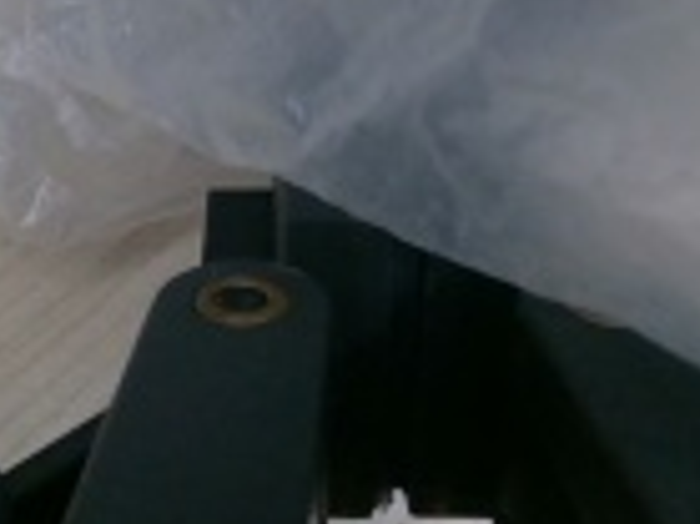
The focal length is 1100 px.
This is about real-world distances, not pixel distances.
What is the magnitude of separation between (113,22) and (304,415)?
5.3 centimetres

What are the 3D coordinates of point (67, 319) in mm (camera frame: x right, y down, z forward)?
(-30, 6, 115)

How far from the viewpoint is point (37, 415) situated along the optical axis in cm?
11.3

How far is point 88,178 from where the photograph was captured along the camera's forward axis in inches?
3.94

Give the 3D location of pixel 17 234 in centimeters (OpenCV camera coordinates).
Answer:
(-3.4, -0.3, 11.1)

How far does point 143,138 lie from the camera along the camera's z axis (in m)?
0.10

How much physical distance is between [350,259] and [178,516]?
1.22 inches

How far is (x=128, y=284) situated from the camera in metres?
0.11

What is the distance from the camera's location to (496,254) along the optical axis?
84 millimetres

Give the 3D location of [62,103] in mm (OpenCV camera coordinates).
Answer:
(-27, -15, 99)

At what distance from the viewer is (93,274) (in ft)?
0.35

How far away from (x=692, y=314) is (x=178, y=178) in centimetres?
4.8

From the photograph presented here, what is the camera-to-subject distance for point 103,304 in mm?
114

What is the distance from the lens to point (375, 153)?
0.298ft

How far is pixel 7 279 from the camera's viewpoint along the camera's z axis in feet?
0.37

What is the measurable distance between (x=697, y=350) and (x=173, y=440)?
3.7 centimetres

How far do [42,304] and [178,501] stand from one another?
0.200ft
